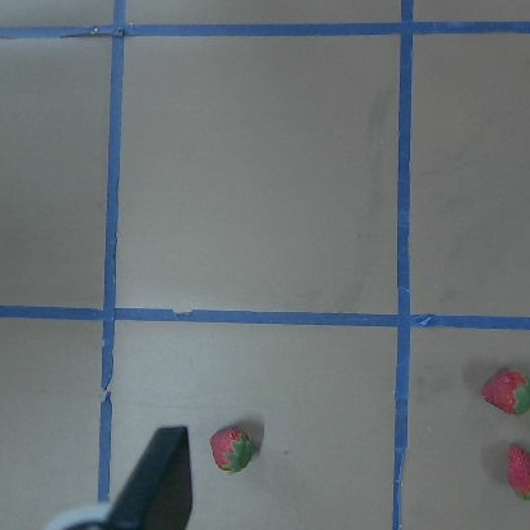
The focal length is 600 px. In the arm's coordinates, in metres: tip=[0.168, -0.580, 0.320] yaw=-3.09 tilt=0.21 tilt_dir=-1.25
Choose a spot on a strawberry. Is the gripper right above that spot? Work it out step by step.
Strawberry: pixel (508, 391)
Going straight down, the gripper lands at: (367, 333)
Offset right in the picture ~ 0.105 m
Offset up in the picture ~ -0.043 m
Picture right, in the arm's axes = (cos(yaw), sin(yaw)) = (cos(-3.09), sin(-3.09)) = (-0.999, -0.052)
Picture up, in the arm's axes = (-sin(yaw), cos(yaw)) = (0.052, -0.999)
Move = offset right * picture right + offset up * picture up = 0.105 * (-0.999, -0.052) + (-0.043) * (0.052, -0.999) = (-0.107, 0.037) m
Target = tip + move = (0.168, -0.580) + (-0.107, 0.037) = (0.061, -0.543) m
Distance to move = sqrt((-0.107)**2 + 0.037**2) = 0.113 m
Lined up (within 0.02 m)? 0.113 >= 0.02, so no
